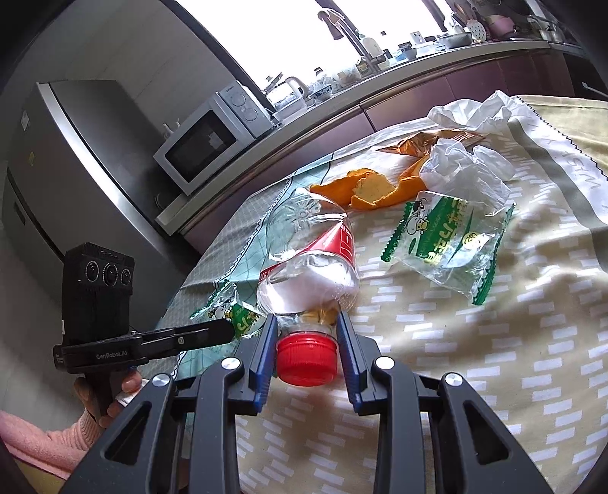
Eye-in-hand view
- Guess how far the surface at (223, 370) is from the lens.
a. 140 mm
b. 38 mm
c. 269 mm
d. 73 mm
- d
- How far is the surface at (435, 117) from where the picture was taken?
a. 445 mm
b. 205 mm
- b
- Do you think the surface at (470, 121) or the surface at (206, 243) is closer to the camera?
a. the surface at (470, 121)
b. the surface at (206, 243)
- a
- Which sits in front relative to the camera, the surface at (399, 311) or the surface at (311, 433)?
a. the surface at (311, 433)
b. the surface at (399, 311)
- a
